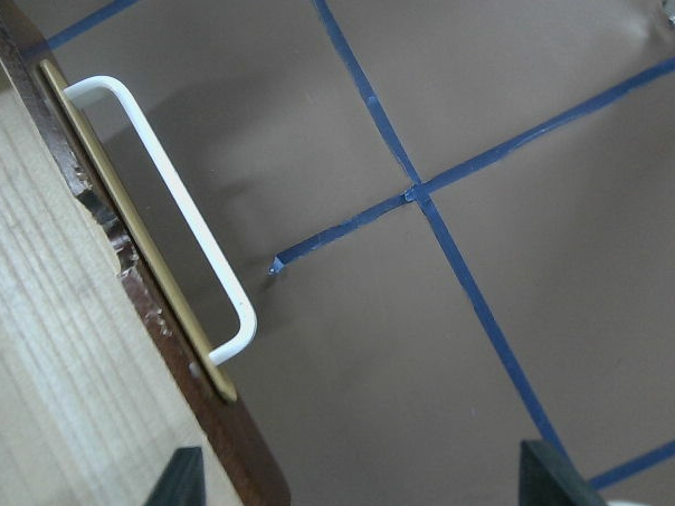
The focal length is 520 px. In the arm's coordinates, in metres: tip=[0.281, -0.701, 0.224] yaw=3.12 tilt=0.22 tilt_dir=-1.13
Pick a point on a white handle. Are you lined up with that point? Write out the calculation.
White handle: at (89, 89)
Where the gripper would land: (367, 376)
Offset right in the picture ≈ -0.144 m
Offset up in the picture ≈ 0.168 m
Picture right, in the arm's axes = (cos(yaw), sin(yaw)) = (cos(3.12), sin(3.12)) = (-1.000, 0.022)
Picture up, in the arm's axes = (-sin(yaw), cos(yaw)) = (-0.022, -1.000)
Move = offset right · picture right + offset up · picture up = -0.144 · (-1.000, 0.022) + 0.168 · (-0.022, -1.000) = (0.140, -0.171) m
Target = tip + move = (0.281, -0.701) + (0.140, -0.171) = (0.421, -0.872) m
Length of the move = √(0.140² + (-0.171)²) = 0.221 m
Lined up (within 0.02 m)? 0.221 ≥ 0.02, so no
